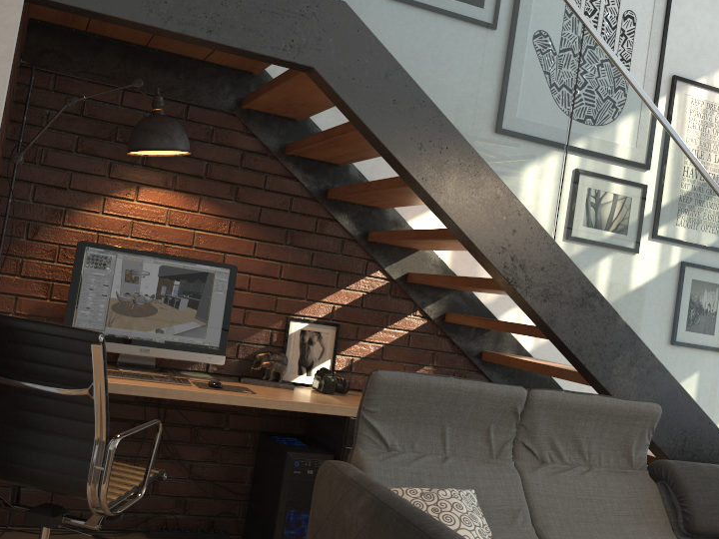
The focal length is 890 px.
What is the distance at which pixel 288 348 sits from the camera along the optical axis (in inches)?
172

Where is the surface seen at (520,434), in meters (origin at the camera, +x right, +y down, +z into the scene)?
(0.61, 0.63, 3.37)

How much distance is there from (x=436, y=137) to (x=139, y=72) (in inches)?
61.5

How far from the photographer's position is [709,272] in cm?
388

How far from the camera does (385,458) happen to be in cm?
311

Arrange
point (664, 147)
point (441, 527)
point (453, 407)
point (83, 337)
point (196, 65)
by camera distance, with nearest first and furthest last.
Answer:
point (441, 527) → point (83, 337) → point (453, 407) → point (664, 147) → point (196, 65)

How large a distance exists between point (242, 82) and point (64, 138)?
86cm

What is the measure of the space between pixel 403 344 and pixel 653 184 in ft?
5.06

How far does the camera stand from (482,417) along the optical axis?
329 centimetres

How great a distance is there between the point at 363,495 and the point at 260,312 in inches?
68.8

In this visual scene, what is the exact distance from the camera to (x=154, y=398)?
4160 mm

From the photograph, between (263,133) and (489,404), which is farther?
(263,133)

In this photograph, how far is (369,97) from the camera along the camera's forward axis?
322 centimetres

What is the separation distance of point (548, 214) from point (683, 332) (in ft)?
2.81

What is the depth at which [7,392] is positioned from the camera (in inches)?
118

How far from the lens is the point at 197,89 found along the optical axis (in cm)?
418

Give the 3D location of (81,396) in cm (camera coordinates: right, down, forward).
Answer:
(-90, 41, 291)

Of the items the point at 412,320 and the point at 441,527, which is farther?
the point at 412,320

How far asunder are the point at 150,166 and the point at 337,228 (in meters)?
0.96

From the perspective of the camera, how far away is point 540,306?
351cm

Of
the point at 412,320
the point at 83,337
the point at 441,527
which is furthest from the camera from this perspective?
the point at 412,320

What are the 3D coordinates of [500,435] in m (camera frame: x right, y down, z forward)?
(0.53, 0.62, 3.34)

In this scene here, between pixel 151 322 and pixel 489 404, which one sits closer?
pixel 489 404
